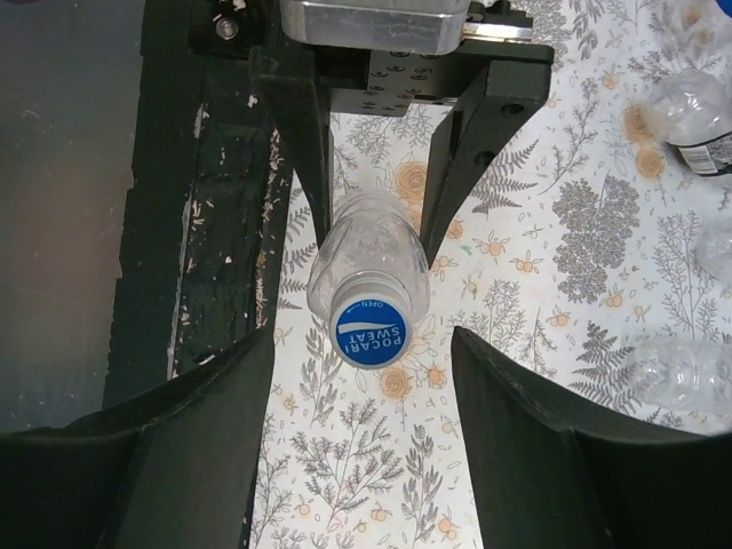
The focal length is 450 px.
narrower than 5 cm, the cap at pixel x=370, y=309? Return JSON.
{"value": true}
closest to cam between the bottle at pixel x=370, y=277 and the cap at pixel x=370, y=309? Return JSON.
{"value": "cap"}
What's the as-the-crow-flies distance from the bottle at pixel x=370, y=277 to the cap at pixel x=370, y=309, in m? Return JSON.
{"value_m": 0.027}
